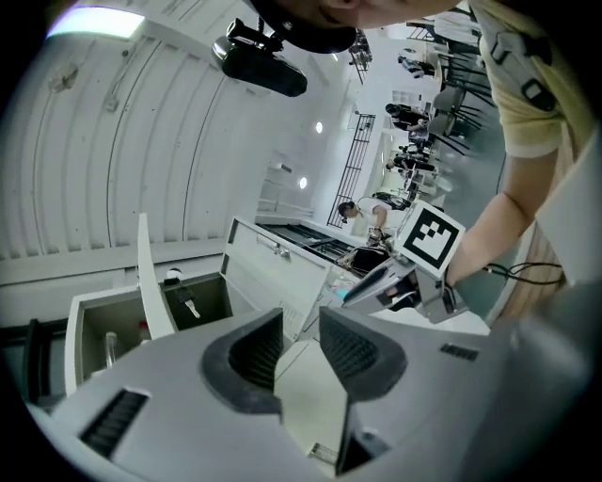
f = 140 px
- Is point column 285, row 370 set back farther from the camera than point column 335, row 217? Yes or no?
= No
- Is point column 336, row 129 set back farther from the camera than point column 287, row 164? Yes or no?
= Yes
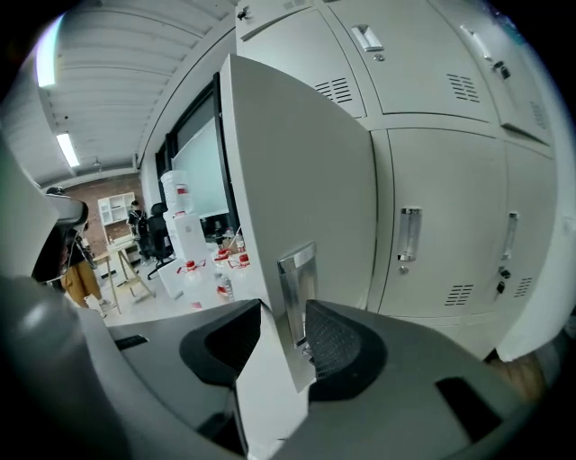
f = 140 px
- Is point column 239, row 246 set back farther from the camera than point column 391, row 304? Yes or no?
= Yes
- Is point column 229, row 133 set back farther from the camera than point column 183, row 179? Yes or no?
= No
